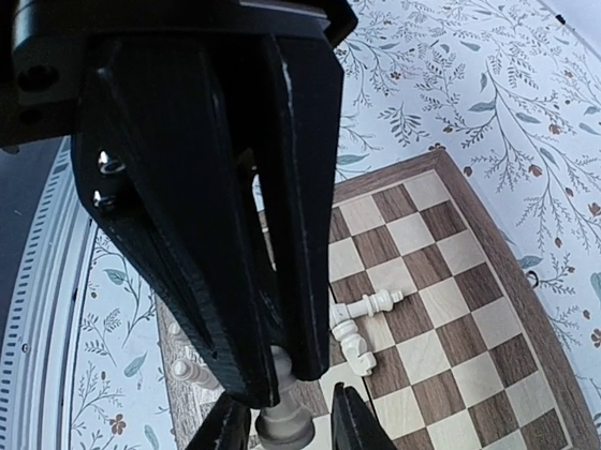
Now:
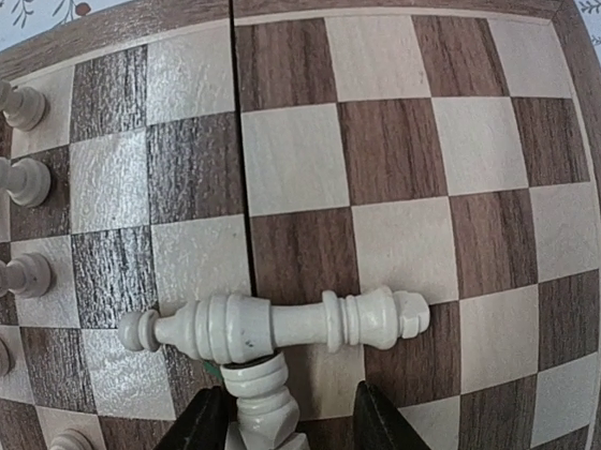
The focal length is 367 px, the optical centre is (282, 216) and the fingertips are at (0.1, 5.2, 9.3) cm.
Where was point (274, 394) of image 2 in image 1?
[352, 333]
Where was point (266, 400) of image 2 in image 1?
[350, 335]
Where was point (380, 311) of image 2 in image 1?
[384, 295]
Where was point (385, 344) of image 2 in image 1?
[389, 307]
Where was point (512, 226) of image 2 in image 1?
[432, 259]
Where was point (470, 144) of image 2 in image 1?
[406, 235]
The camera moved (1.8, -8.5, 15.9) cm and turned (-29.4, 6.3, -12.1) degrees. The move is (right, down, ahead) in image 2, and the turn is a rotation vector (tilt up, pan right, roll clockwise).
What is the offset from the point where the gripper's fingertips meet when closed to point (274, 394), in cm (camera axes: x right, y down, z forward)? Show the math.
In image 1: (352, 333)
Lens distortion: large, but it has little effect on this depth
With the camera's turn undone = (352, 333) rotated by (29.4, -6.3, 12.1) degrees = (304, 148)
Parallax in y = 148 − 394 = -246 px
Pixels from centre = 148 − 216 = -68 px
Depth = (focal length × move down − pixels from centre × move ahead) ÷ parallax = (367 × (-8.5) − (-68) × 15.9) ÷ (-246) = (-3119.5 − (-1081.2)) ÷ (-246) = -2038.3 ÷ (-246) = 8.3 cm
Right of the camera ≈ -0.2 cm
Down from the camera ≈ 4.4 cm
Offset = (right, down, depth) − fingertips = (-0.2, 4.4, 8.3) − (0.1, 5.2, 9.3) = (-0.3, -0.8, -1.0) cm
Between the fingers? maybe
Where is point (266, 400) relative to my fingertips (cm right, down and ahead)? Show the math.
In image 1: (350, 335)
Lens distortion: large, but it has little effect on this depth
With the camera's turn undone = (350, 335) rotated by (29.4, -6.3, 12.1) degrees = (301, 150)
Parallax in y = 150 − 400 = -250 px
Pixels from centre = 150 − 216 = -66 px
Depth = (focal length × move down − pixels from centre × move ahead) ÷ parallax = (367 × (-8.5) − (-66) × 15.9) ÷ (-250) = (-3119.5 − (-1049.4)) ÷ (-250) = -2070.1 ÷ (-250) = 8.3 cm
Right of the camera ≈ -0.4 cm
Down from the camera ≈ 4.6 cm
Offset = (right, down, depth) − fingertips = (-0.4, 4.6, 8.3) − (0.1, 5.2, 9.3) = (-0.5, -0.6, -1.0) cm
Between the fingers? maybe
